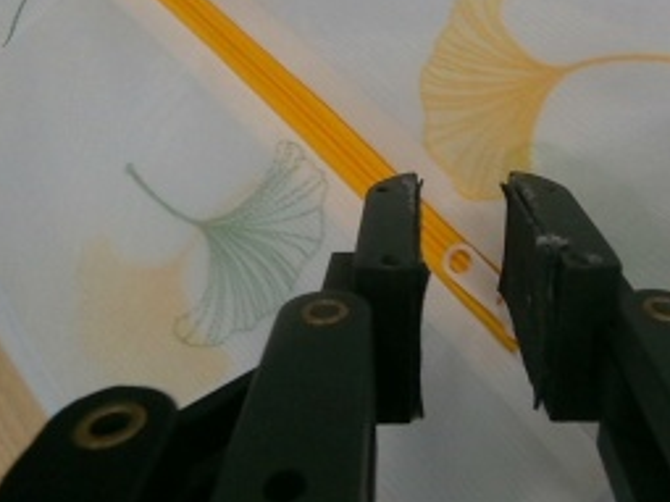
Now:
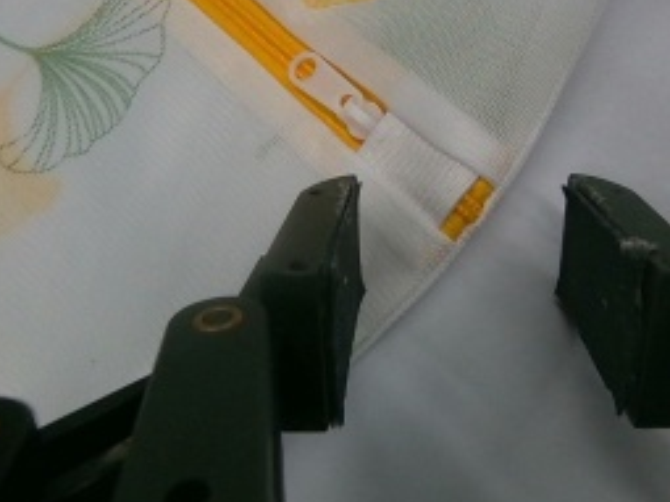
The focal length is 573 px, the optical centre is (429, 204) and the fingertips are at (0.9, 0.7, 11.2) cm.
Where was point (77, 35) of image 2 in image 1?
[240, 210]
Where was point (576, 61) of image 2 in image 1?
out of view
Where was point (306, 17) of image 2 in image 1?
[459, 206]
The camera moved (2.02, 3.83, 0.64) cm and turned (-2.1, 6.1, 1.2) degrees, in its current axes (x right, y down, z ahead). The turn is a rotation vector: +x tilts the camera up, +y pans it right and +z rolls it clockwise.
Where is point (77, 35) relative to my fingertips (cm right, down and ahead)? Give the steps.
In image 1: (240, 210)
Lens distortion: small
Corrected for the turn = (240, 210) rotated by (2.1, -6.1, -1.2) degrees = (170, 194)
Parallax in y = 194 − 35 = 159 px
Pixels from centre = 194 − 204 = -10 px
Depth = (focal length × move down − pixels from centre × move ahead) ÷ parallax = (573 × 3.83 − (-10) × 0.64) ÷ 159 = (2194.59 − (-6.4)) ÷ 159 = 2200.99 ÷ 159 = 13.8 cm
Right of the camera = (x − centre x) × depth ÷ focal length = (77 − 429) × 13.8 ÷ 573 = -8.5 cm
Down from the camera = (y − centre y) × depth ÷ focal length = (35 − 204) × 13.8 ÷ 573 = -4.1 cm
From the fingertips = (right, down, depth) − fingertips = (-8.5, -4.1, 13.8) − (0.9, 0.7, 11.2) = (-9.4, -4.8, 2.6) cm
Between the fingers? no
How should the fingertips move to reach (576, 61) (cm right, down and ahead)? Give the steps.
In image 1: out of view, so can't triangulate
Depth by eye ≈ 11.9 cm
Right of the camera = (x − centre x) × depth ÷ focal length = (576 − 429) × 11.9 ÷ 573 = 3.1 cm
Down from the camera = (y − centre y) × depth ÷ focal length = (61 − 204) × 11.9 ÷ 573 = -3.0 cm
From the fingertips = (right, down, depth) − fingertips = (3.1, -3.0, 11.9) − (0.9, 0.7, 11.2) = (2.2, -3.7, 0.7) cm
Between the fingers? no
